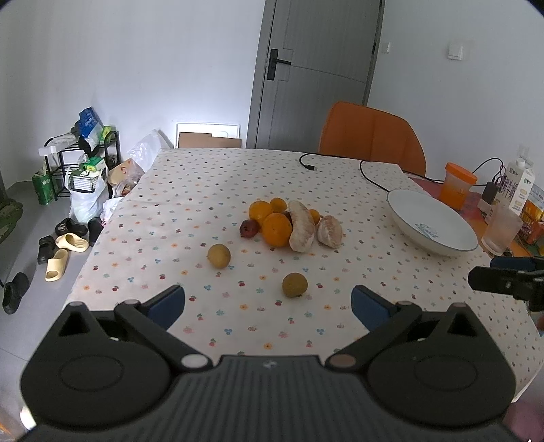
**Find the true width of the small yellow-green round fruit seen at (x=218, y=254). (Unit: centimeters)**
2.8 cm

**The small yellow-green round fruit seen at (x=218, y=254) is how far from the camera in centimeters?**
28.0 cm

